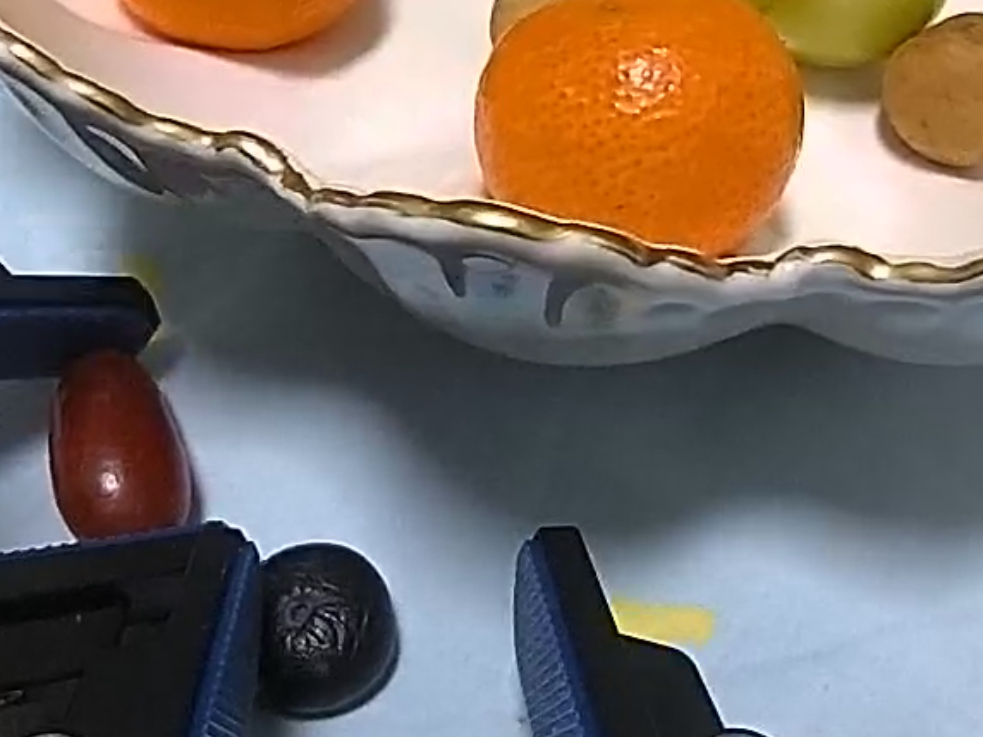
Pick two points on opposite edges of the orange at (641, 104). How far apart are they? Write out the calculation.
Real size ≈ 4.5 cm
Opposite edges: (488, 62), (800, 148)
Size in the image = √((800 - 488)² + (148 - 62)²) = 324 px
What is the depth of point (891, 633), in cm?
12.4
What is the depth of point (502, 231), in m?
0.085
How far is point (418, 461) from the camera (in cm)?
14.8
